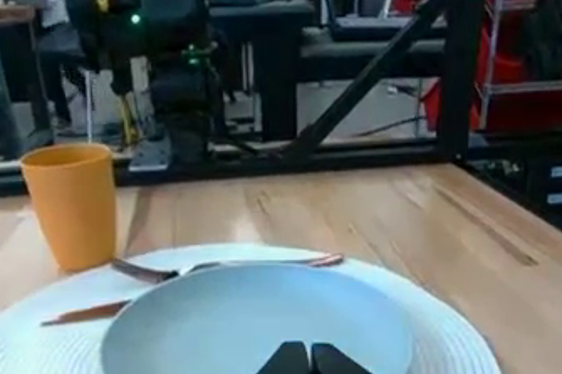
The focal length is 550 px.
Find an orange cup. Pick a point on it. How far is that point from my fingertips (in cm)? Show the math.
Where the fingertips would meet: at (308, 365), depth ≈ 11.0 cm
Orange cup: at (69, 175), depth ≈ 45.3 cm
Forward = object depth - fingertip depth = 45.3 - 11.0 = 34.3 cm
Right of the fingertips ≈ -16.8 cm
Down from the fingertips ≈ -9.8 cm
Total distance = sqrt(forward^2 + right^2 + down^2) = sqrt(34.3^2 + (-16.8)^2 + (-9.8)^2) = 39.4 cm
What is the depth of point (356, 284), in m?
0.389
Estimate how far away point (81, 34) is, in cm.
61.0
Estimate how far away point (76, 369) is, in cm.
33.7
